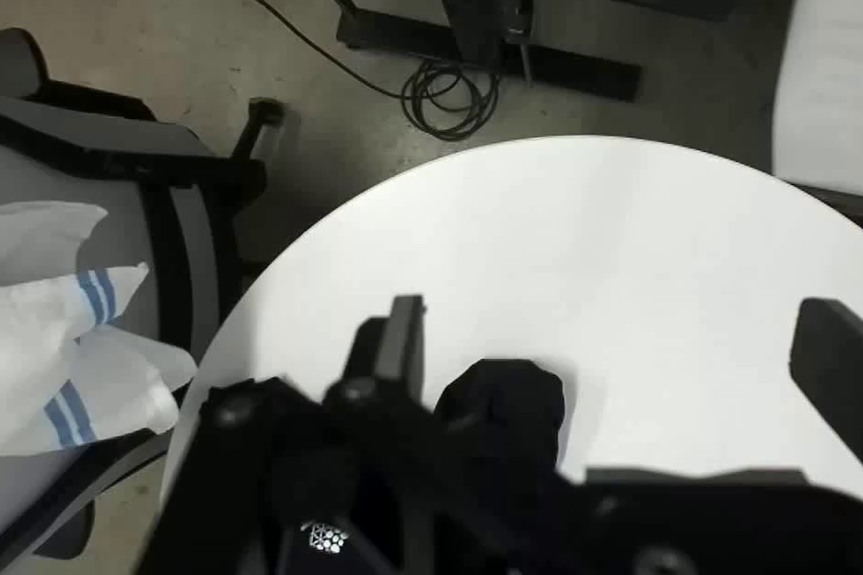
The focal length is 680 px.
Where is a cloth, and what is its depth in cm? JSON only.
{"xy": [21, 380], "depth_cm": 47.6}
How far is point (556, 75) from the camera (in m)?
1.367
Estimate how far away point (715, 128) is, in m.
1.359
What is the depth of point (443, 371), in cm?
71.3
